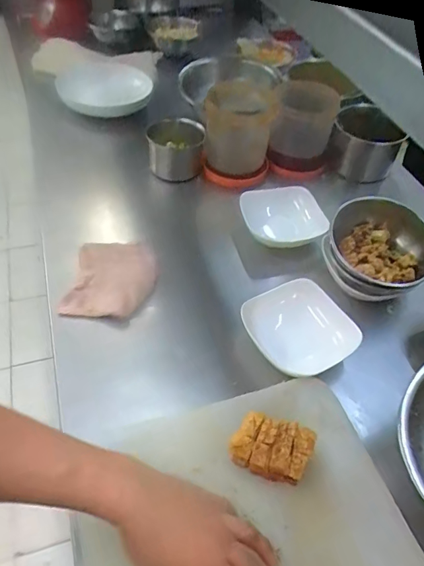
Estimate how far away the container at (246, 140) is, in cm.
91.2
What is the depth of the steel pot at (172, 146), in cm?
90.6
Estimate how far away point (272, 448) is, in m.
0.48
